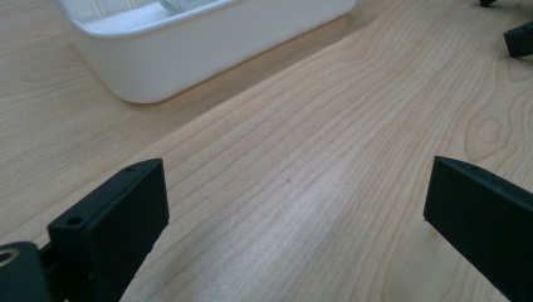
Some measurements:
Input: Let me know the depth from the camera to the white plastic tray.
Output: 129 millimeters
